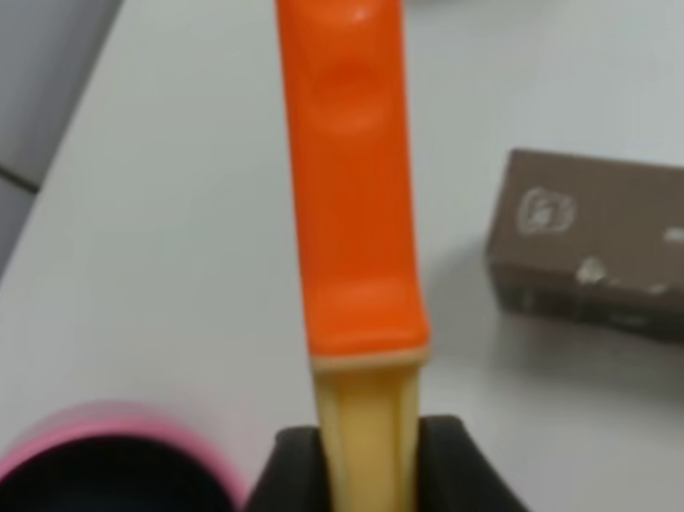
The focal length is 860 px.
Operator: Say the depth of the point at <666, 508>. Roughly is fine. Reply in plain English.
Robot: I'd estimate 269 mm.
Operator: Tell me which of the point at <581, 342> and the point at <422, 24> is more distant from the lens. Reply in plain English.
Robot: I'd go with the point at <422, 24>.
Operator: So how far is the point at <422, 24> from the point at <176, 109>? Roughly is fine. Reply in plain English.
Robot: It's about 108 mm.
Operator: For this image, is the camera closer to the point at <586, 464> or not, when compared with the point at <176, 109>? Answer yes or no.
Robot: yes
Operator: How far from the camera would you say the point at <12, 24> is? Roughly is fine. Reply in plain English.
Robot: Around 382 mm.
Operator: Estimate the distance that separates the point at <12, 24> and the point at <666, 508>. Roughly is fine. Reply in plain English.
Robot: approx 324 mm
